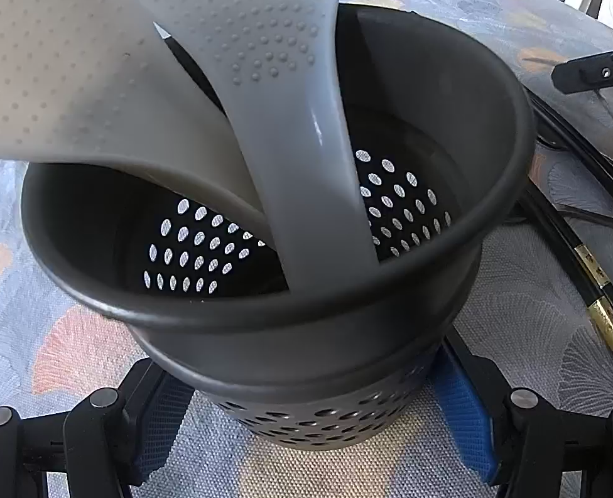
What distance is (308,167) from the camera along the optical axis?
0.07m

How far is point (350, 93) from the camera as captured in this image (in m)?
0.08

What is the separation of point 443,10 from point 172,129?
323 millimetres

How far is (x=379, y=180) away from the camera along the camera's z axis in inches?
3.88

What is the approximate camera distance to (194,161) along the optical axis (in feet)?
0.22

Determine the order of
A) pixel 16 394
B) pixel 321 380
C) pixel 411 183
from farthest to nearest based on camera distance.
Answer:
pixel 16 394
pixel 411 183
pixel 321 380

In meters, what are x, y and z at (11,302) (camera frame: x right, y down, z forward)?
(-0.134, 0.027, 0.137)

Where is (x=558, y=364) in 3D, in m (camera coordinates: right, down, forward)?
(0.087, 0.042, 0.110)

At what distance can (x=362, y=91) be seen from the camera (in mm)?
82

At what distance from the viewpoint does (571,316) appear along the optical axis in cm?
11.9

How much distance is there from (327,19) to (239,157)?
0.03 metres

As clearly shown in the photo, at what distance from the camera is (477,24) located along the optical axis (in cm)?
26.3

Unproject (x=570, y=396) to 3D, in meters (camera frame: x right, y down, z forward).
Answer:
(0.090, 0.053, 0.103)

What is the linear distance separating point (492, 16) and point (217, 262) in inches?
13.23

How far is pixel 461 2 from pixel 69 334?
0.40 meters

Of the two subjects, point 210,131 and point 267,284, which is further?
point 267,284

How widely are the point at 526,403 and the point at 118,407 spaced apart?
0.09 metres

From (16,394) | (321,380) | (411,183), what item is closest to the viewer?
(321,380)

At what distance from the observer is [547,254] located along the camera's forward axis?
13.6 cm

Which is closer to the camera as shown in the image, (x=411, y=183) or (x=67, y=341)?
(x=411, y=183)

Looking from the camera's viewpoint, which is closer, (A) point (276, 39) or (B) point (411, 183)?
(A) point (276, 39)

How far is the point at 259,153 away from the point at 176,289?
50mm

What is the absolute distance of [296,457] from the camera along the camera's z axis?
103 mm
